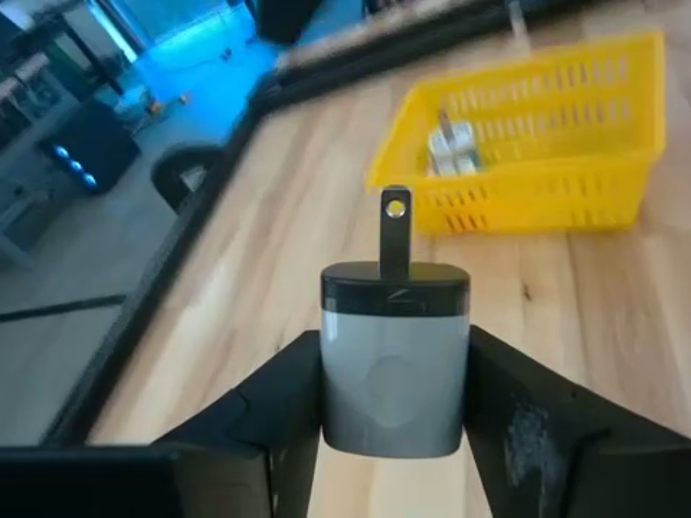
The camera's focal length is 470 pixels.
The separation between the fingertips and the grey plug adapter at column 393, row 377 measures 3 cm.
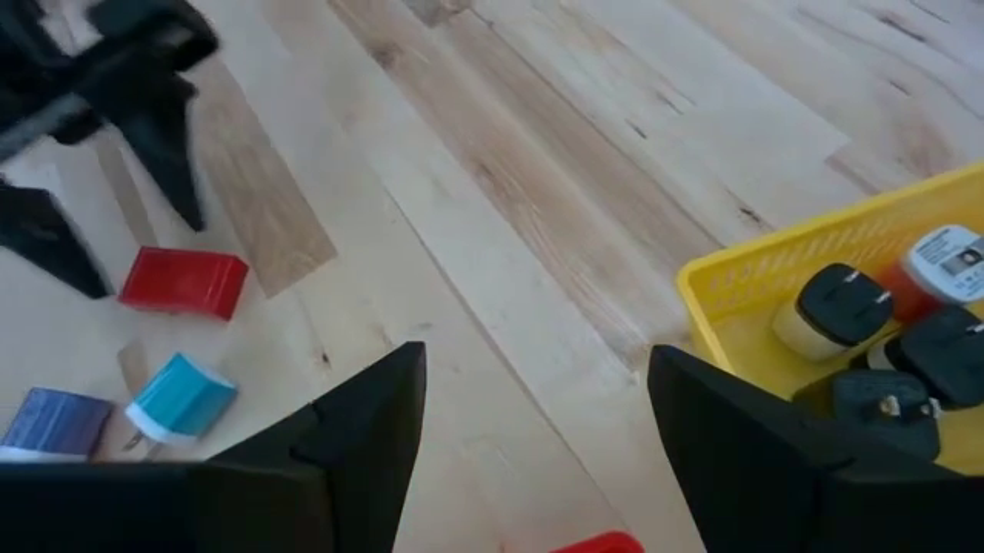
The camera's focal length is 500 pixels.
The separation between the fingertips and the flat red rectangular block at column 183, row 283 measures 24 cm.
